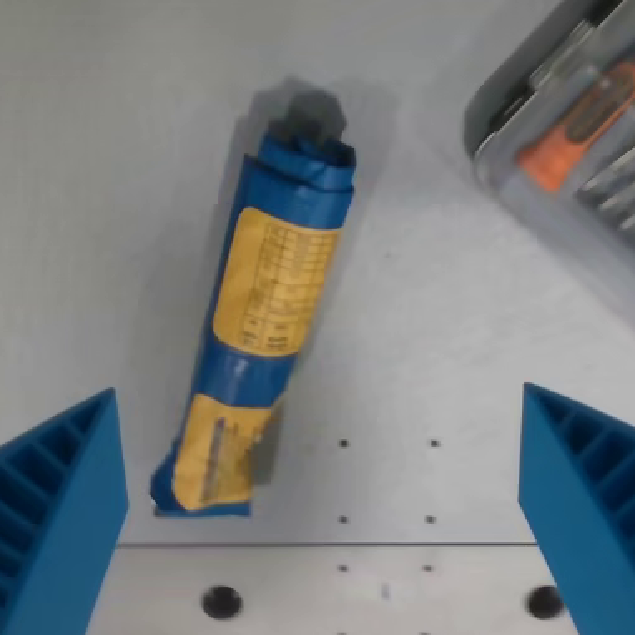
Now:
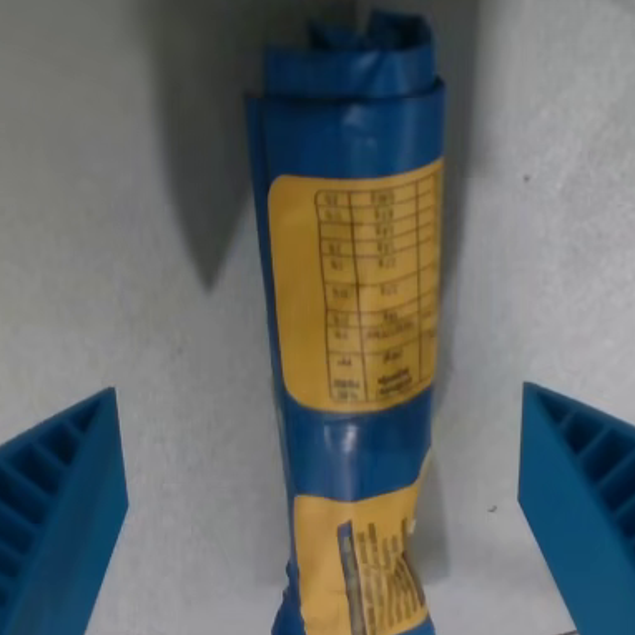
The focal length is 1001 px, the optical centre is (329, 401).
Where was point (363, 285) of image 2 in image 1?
[278, 282]
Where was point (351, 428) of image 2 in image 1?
[243, 361]
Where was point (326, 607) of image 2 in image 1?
[192, 468]
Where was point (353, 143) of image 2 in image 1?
[296, 204]
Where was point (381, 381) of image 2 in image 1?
[270, 339]
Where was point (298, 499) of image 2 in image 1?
[197, 396]
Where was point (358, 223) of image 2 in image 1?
[285, 248]
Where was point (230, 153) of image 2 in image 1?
[223, 181]
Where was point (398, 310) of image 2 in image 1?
[292, 302]
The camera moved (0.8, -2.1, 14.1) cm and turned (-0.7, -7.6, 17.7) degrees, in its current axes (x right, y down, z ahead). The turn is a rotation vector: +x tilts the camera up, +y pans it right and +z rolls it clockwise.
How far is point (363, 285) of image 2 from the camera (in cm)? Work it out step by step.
Same point in image 1: (278, 282)
Lens distortion: small
Corrected for the turn = (278, 282) rotated by (0.7, 7.6, -17.7) degrees = (373, 271)
Parallax in y = 271 − 285 = -14 px
Pixels from centre = 271 − 401 = -130 px
Depth = (focal length × move down − pixels from centre × move ahead) / parallax = (1001 × (-2.1) − (-130) × 14.1) / (-14) = (-2102.1 − (-1833)) / (-14) = -269.1 / (-14) = 19.2 cm
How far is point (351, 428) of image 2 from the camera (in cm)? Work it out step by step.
Same point in image 1: (243, 361)
Lens distortion: small
Corrected for the turn = (243, 361) rotated by (0.7, 7.6, -17.7) degrees = (364, 357)
Parallax in y = 357 − 428 = -71 px
Pixels from centre = 357 − 401 = -44 px
Depth = (focal length × move down − pixels from centre × move ahead) / parallax = (1001 × (-2.1) − (-44) × 14.1) / (-71) = (-2102.1 − (-620.4)) / (-71) = -1481.7 / (-71) = 20.9 cm
